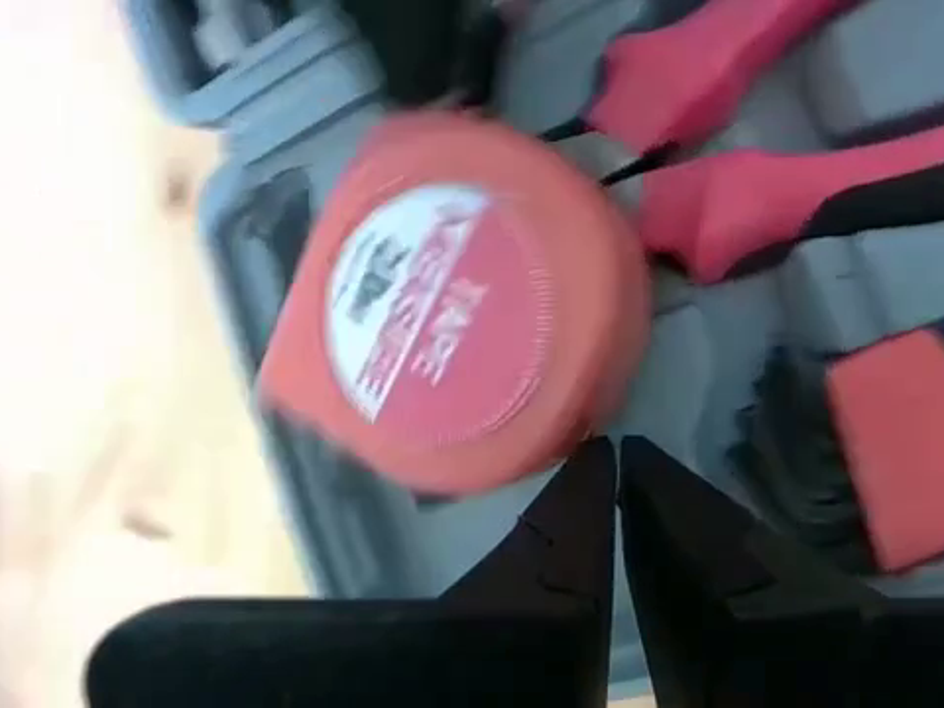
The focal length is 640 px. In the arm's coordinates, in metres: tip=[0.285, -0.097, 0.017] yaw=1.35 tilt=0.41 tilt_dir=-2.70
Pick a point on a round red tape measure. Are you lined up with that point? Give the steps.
Round red tape measure: at (447, 295)
Spot straight below the gripper: (631, 447)
Gap right in the picture ≈ -0.023 m
Gap up in the picture ≈ 0.030 m
Picture right, in the arm's axes = (cos(yaw), sin(yaw)) = (cos(1.35), sin(1.35)) = (0.219, 0.976)
Picture up, in the arm's axes = (-sin(yaw), cos(yaw)) = (-0.976, 0.219)
Move = gap right * picture right + gap up * picture up = -0.023 * (0.219, 0.976) + 0.030 * (-0.976, 0.219) = (-0.034, -0.016) m
New position = tip + move = (0.285, -0.097) + (-0.034, -0.016) = (0.251, -0.113) m
Distance to move = sqrt((-0.034)^2 + (-0.016)^2) = 0.038 m
Lined up (within 0.02 m)? 0.038 >= 0.02, so no
